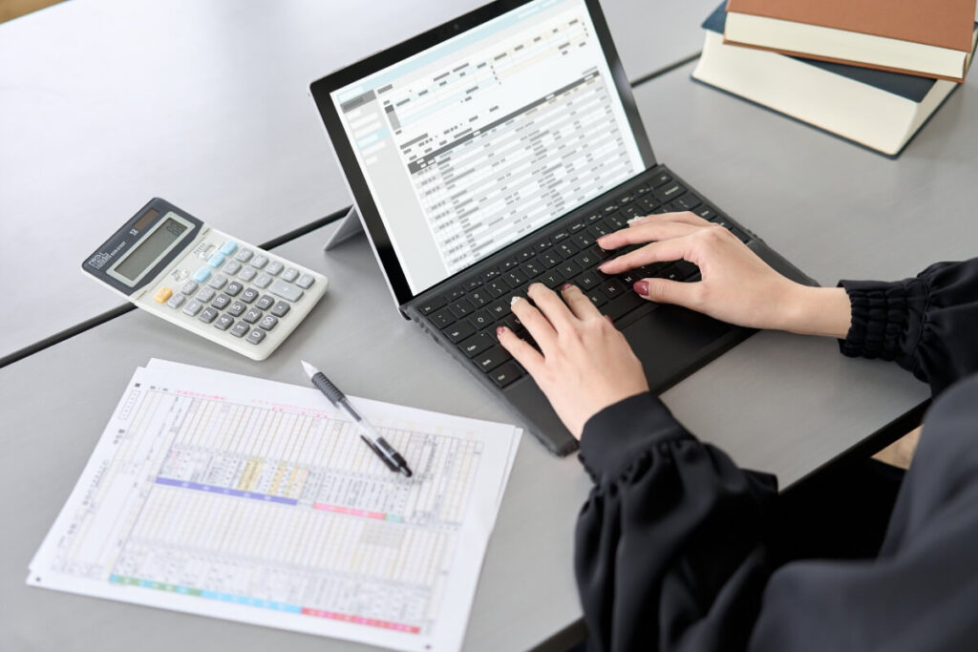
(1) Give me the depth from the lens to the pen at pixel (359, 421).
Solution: 91.6 cm
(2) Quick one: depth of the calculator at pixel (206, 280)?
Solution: 98.9 cm
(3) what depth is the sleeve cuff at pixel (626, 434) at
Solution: 85.9 cm
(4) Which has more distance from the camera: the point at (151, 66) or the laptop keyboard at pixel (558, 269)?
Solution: The point at (151, 66)
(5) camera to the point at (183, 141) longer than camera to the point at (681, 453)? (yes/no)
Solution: Yes
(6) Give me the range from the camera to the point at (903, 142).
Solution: 109.5 cm
